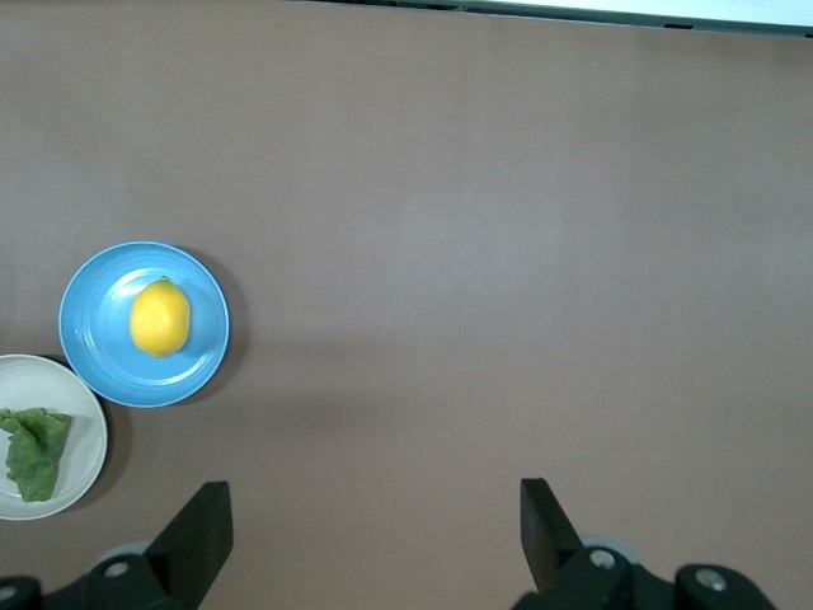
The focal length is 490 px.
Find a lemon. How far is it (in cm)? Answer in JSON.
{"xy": [159, 314], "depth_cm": 54.5}
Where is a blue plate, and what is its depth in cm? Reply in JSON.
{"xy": [103, 355], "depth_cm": 59.7}
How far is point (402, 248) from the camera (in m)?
0.617
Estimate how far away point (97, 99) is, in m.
0.595
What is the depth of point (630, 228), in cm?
62.8
